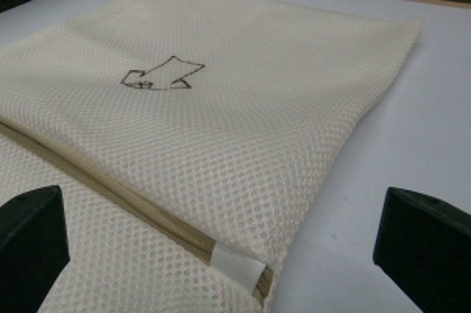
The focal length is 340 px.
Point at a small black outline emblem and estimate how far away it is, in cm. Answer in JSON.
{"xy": [162, 80], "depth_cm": 26.4}
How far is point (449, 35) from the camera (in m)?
0.305
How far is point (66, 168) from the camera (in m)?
0.191
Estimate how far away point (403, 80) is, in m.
0.259
